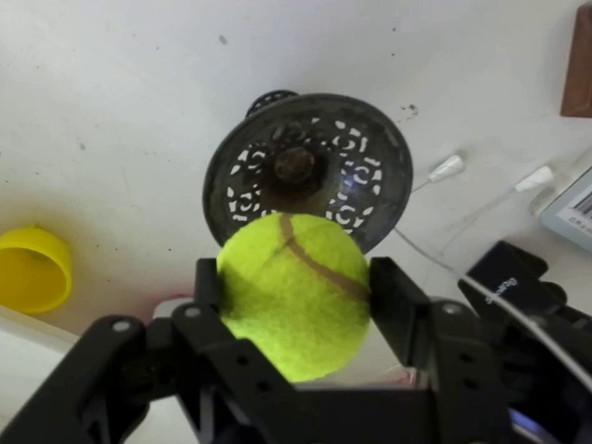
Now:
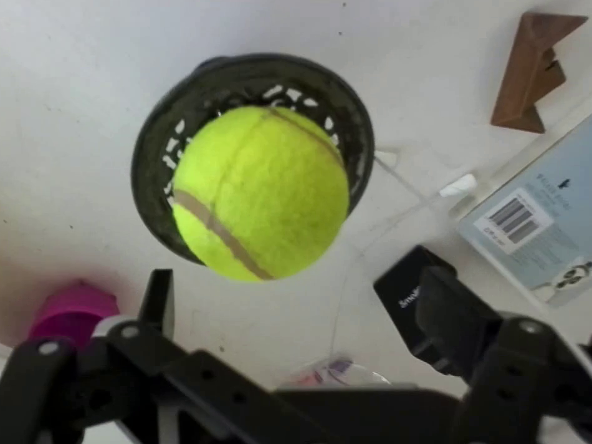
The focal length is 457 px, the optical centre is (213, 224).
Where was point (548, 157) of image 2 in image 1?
out of view
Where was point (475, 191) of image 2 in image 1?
[553, 182]
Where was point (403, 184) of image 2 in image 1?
[475, 183]
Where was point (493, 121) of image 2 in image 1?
[562, 113]
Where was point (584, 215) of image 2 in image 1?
out of view
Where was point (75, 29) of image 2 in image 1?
[163, 88]
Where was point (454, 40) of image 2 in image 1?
[508, 44]
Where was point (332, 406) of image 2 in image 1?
on the gripper
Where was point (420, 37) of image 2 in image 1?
[472, 47]
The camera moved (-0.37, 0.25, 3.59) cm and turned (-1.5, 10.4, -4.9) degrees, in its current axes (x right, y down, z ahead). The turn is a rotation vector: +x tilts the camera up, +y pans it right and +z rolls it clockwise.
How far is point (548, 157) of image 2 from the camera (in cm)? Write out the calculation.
Same point in image 1: out of view, so can't triangulate
Estimated depth ≈ 28.4 cm
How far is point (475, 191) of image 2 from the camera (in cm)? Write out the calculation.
Same point in image 1: (553, 182)
Lens distortion: small
Without the rotation = (553, 182) rotated by (1.5, -10.4, 4.9) degrees = (441, 198)
Disparity in x = 441 − 475 = -34 px
Pixels from centre = 441 − 213 = 228 px
Depth = (focal length × move right − pixels from centre × move ahead) / disparity = (457 × (-0.37) − 228 × 3.59) / (-34) = (-169.09 − 818.52) / (-34) = -987.61 / (-34) = 29.0 cm
